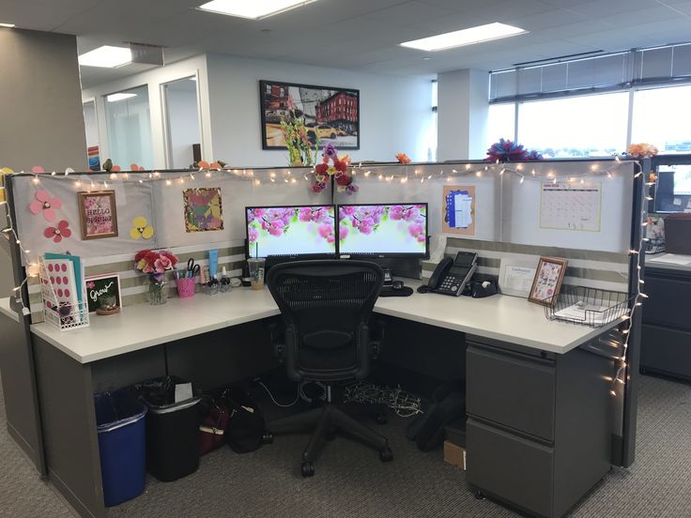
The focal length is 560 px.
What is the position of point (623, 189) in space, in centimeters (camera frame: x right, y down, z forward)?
(119, -30, 240)

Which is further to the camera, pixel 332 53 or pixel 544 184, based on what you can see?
pixel 332 53

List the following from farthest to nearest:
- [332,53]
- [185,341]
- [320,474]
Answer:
[332,53], [185,341], [320,474]

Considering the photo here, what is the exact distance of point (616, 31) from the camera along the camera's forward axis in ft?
19.9

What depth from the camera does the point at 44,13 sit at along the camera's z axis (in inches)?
185

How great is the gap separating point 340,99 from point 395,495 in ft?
21.3

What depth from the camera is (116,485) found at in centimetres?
237

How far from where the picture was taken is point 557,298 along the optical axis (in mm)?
2553

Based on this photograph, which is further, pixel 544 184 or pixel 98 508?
pixel 544 184

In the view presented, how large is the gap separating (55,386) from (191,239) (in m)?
1.02

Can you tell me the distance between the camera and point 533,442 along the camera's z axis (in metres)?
2.13

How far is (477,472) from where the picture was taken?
2.33 m

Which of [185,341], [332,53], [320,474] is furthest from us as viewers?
[332,53]

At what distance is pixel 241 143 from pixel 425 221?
4.40 m

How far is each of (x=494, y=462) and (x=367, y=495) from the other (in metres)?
0.56

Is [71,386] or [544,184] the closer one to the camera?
[71,386]

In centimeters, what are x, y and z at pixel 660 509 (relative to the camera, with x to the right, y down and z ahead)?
(127, 101, 225)

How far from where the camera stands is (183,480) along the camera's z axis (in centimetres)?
255

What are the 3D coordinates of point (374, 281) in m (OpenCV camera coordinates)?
(0.13, 0.10, 2.48)

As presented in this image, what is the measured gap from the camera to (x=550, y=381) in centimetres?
205

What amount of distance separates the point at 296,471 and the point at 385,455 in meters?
0.42

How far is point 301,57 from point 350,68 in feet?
3.73

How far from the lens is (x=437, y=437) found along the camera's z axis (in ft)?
9.00
